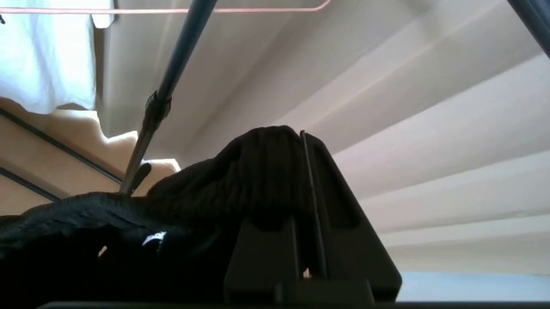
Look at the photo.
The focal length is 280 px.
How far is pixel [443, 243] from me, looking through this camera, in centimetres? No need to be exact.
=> 81
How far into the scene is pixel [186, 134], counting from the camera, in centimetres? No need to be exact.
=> 96
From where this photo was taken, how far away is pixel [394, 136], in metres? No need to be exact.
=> 0.57
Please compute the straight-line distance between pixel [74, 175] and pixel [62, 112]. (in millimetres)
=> 244
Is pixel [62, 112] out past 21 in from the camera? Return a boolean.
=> True
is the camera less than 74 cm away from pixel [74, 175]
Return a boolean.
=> False
